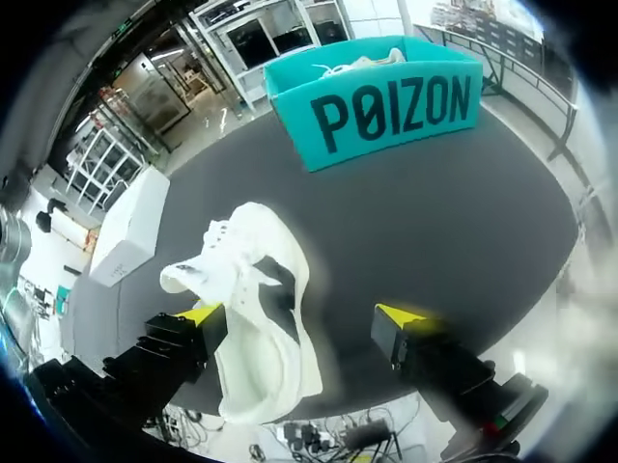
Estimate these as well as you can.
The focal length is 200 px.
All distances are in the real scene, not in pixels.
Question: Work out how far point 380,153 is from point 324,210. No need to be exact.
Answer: 0.15 m

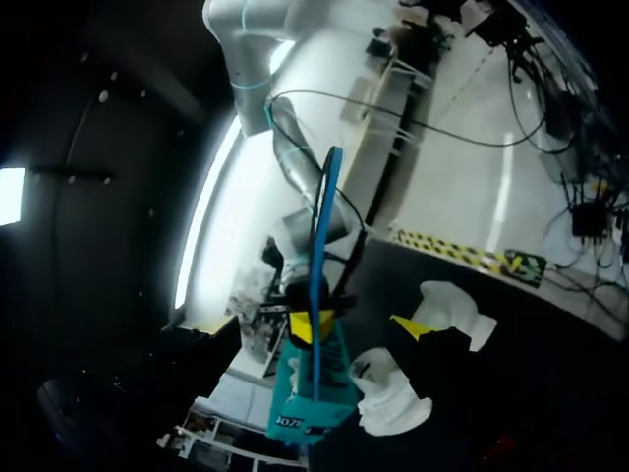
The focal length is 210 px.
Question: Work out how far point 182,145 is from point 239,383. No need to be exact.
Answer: 3.83 m

